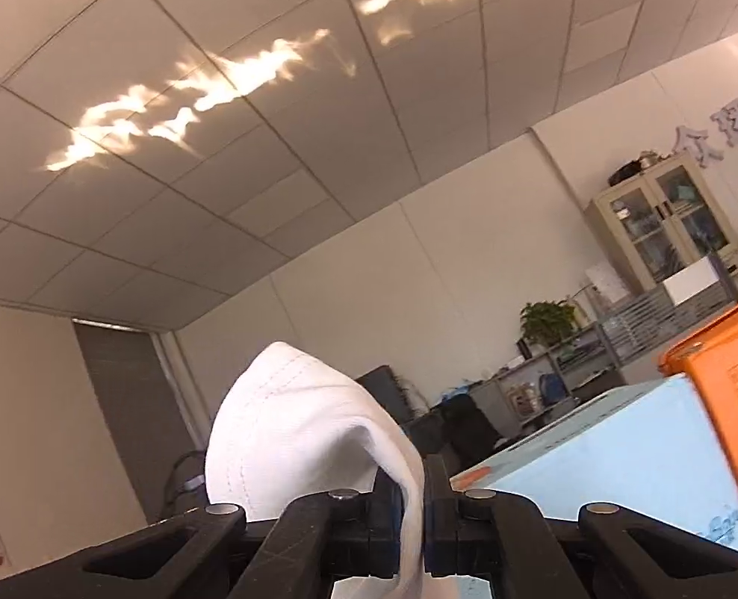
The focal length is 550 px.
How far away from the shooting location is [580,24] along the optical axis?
284.4 cm

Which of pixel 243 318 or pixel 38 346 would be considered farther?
pixel 243 318

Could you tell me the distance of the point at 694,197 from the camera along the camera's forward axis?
3.36 m

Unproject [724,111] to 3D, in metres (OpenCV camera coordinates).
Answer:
(2.737, -1.528, 3.546)

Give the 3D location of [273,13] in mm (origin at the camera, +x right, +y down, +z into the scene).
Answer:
(-376, -1097, 1923)

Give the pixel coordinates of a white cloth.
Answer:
[305, 428]

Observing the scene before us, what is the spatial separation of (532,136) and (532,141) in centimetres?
4.6

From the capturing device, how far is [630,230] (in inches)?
137.05

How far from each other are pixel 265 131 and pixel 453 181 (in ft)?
6.14

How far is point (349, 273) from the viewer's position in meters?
4.20

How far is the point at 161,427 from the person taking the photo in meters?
3.72

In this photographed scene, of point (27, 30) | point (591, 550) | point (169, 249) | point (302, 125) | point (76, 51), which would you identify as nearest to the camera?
point (591, 550)

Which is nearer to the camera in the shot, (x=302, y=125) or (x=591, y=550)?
(x=591, y=550)

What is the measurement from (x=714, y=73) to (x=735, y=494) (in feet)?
14.87

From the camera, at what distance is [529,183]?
13.059ft

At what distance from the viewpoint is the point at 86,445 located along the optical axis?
285.5 centimetres

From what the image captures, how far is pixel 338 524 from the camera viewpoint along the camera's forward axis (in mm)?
93

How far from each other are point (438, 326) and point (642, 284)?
1.47 meters
